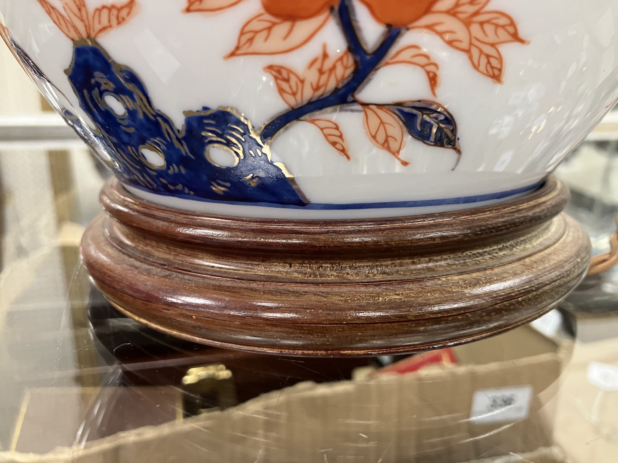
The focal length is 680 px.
In the real world, the longest dimension of the white price label seen at (501, 404) is about 2.4 cm.
In the real world, the longest dimension of the round turned wooden stand is about 18.5 cm.
